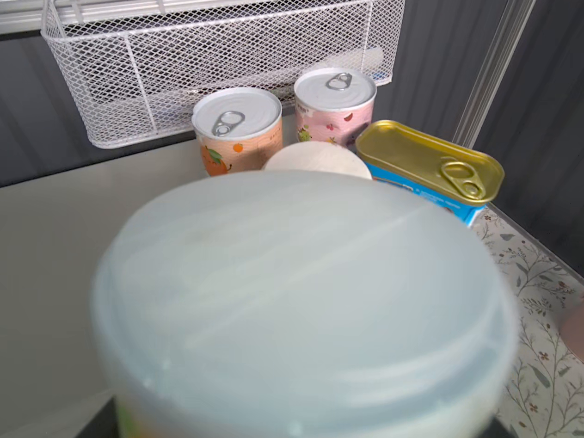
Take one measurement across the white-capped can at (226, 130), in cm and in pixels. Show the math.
Actual size ~ 6.7 cm
Edge pixels: (196, 135), (281, 123)
Size in the image = sqrt((281 - 196)**2 + (135 - 123)**2) = 86 px
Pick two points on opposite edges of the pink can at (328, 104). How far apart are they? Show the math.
Actual size ~ 6.6 cm
Edge pixels: (295, 101), (372, 109)
Size in the image = sqrt((372 - 295)**2 + (109 - 101)**2) = 77 px
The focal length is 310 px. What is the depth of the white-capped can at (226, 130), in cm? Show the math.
Distance = focal length * actual size / size in the image = 310 * 6.7 / 86 = 24.2 cm
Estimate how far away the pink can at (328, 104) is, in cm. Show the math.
Distance = focal length * actual size / size in the image = 310 * 6.6 / 77 = 26.6 cm
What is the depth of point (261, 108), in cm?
26.4
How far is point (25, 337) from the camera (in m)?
0.192
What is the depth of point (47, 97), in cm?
39.2
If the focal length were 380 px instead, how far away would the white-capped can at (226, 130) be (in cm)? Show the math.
Distance = focal length * actual size / size in the image = 380 * 6.7 / 86 = 29.6 cm
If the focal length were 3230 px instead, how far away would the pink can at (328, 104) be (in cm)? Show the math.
Distance = focal length * actual size / size in the image = 3230 * 6.6 / 77 = 276.9 cm
